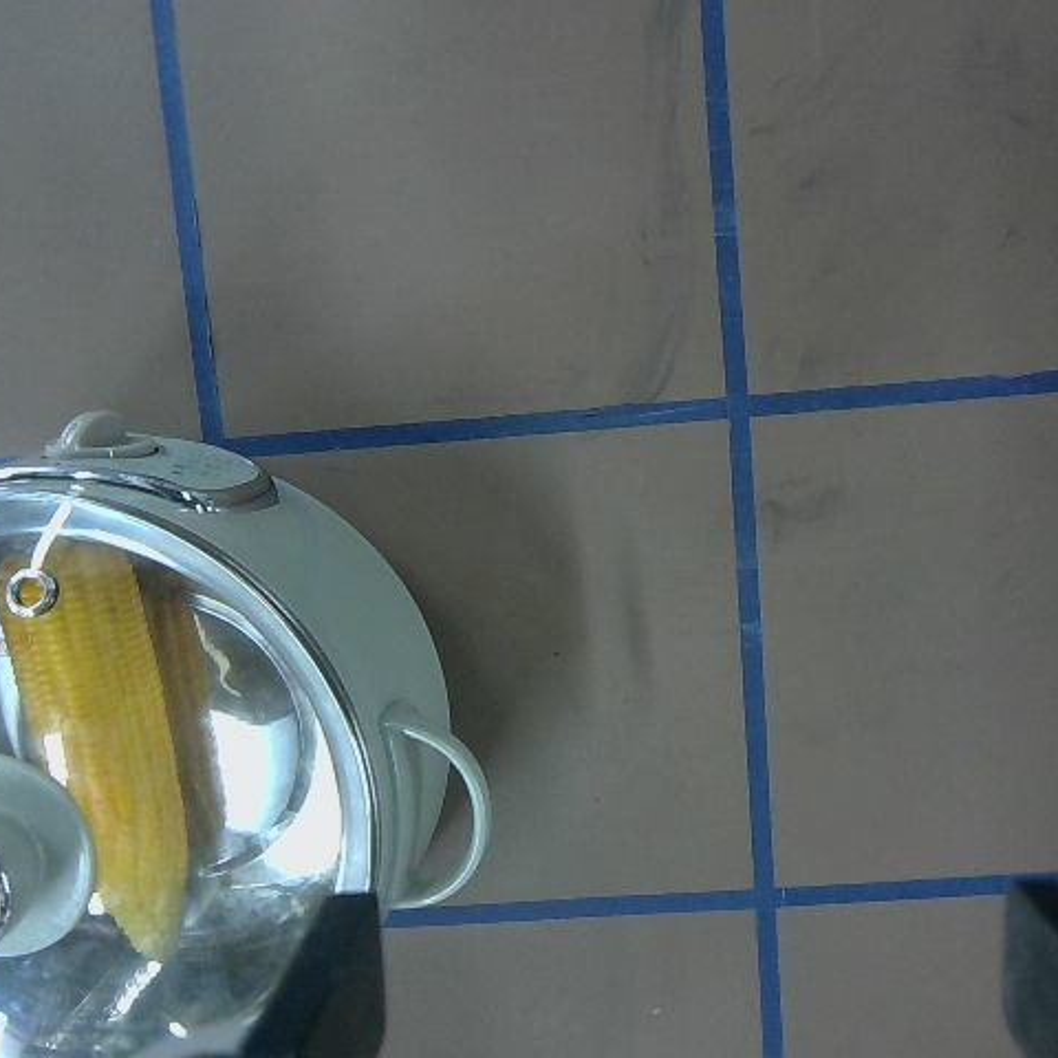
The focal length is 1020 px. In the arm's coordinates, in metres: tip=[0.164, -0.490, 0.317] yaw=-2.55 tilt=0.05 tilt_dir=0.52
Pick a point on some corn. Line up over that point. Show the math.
Corn: at (109, 730)
Going straight down, the gripper lands at: (671, 592)
Offset right in the picture ≈ -0.222 m
Offset up in the picture ≈ -0.038 m
Picture right, in the arm's axes = (cos(yaw), sin(yaw)) = (cos(-2.55), sin(-2.55)) = (-0.830, -0.558)
Picture up, in the arm's axes = (-sin(yaw), cos(yaw)) = (0.558, -0.830)
Move = offset right × picture right + offset up × picture up = -0.222 × (-0.830, -0.558) + (-0.038) × (0.558, -0.830) = (0.163, 0.155) m
Goal = tip + move = (0.164, -0.490) + (0.163, 0.155) = (0.327, -0.335) m
Distance to move = √(0.163² + 0.155²) = 0.225 m
Lined up before the move (within 0.02 m)? 0.225 ≥ 0.02, so no
